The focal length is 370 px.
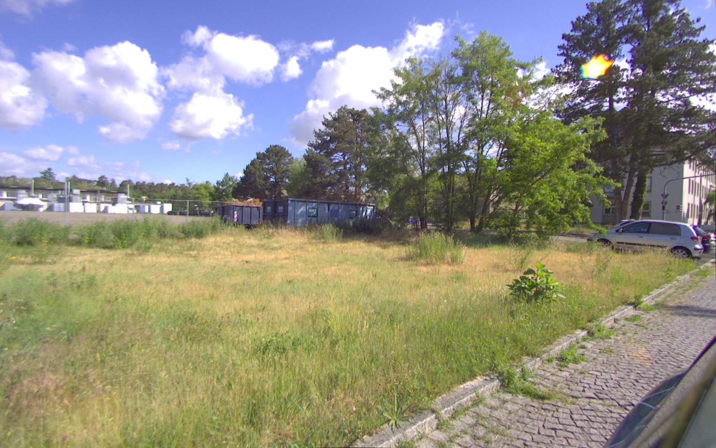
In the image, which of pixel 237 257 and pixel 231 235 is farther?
pixel 231 235

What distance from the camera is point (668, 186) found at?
51.8 m

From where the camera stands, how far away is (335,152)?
58.0 meters

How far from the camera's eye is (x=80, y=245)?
11793mm

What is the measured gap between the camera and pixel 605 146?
3054 centimetres

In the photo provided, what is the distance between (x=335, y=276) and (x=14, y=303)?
5.46 metres

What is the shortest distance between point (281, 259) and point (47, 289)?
6155 mm

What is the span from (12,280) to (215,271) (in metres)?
3.45

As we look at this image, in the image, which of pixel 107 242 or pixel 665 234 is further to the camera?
pixel 665 234

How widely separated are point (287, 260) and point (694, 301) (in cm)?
927

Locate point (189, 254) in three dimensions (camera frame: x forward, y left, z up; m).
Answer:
(11.55, 5.11, -1.05)

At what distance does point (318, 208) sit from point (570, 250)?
12.0 meters

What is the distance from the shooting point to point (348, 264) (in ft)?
32.0

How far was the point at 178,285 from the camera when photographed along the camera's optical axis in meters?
7.13

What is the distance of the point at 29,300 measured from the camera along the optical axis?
16.8ft

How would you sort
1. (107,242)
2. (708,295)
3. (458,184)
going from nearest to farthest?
1. (708,295)
2. (107,242)
3. (458,184)

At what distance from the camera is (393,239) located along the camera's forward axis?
652 inches

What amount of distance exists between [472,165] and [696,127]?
78.6 ft

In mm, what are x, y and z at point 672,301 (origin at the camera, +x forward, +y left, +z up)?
(7181, -6203, -1523)

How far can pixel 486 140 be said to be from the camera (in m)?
16.7

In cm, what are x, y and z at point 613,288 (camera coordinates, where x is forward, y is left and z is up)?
(744, -524, -132)

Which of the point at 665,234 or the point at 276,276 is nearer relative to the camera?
the point at 276,276

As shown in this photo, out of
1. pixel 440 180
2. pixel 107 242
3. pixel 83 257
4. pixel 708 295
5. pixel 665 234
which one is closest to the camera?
pixel 708 295
